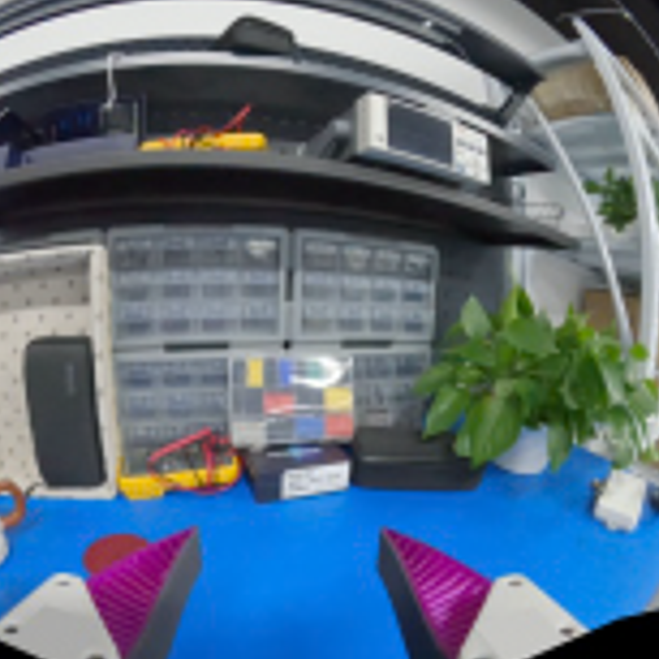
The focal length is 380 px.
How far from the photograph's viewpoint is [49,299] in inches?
17.28

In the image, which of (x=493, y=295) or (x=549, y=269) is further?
(x=549, y=269)

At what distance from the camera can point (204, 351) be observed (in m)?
0.558

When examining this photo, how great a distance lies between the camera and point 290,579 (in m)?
0.329

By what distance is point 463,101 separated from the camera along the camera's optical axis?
0.751 meters

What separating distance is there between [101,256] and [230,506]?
1.240ft

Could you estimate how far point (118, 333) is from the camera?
1.661 feet

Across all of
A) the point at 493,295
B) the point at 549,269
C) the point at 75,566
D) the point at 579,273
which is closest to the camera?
the point at 75,566

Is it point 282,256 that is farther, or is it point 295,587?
point 282,256

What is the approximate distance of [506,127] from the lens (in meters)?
0.766

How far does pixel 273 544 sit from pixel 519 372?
43.6cm

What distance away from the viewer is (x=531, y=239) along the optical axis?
0.680 meters

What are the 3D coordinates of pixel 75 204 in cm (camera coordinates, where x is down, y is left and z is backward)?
(-25.5, 45.6, -55.4)

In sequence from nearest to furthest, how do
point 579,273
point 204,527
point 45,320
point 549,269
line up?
point 204,527
point 45,320
point 549,269
point 579,273

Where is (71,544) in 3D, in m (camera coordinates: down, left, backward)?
(0.248, 0.305, -0.313)

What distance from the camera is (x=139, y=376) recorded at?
52.7 cm

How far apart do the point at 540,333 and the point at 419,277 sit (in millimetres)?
255

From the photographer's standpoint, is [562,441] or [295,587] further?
[562,441]

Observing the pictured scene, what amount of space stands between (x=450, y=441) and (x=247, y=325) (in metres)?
0.380

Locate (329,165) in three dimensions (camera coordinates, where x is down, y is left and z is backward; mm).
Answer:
(-208, -5, -445)

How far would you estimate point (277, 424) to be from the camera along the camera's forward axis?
1.801 feet

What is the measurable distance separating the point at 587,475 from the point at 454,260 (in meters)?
0.584

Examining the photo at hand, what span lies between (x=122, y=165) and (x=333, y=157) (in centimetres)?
29.9
